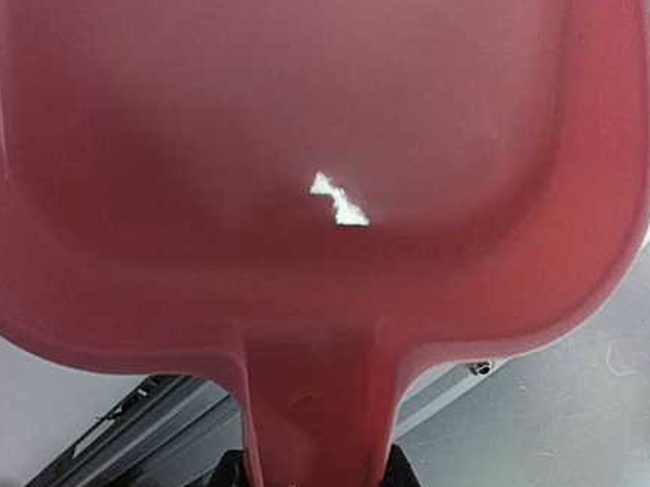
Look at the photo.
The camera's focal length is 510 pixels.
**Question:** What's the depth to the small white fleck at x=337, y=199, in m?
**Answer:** approx. 0.094 m

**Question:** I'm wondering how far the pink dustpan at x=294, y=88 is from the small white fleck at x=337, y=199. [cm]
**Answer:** approx. 2.2 cm

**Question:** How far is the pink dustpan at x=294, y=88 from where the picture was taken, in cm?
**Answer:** approx. 8.8 cm

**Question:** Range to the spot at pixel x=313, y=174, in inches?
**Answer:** approx. 3.7 in

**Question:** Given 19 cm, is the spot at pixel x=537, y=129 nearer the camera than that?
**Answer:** yes

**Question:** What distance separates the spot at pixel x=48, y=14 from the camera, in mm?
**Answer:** approx. 81 mm

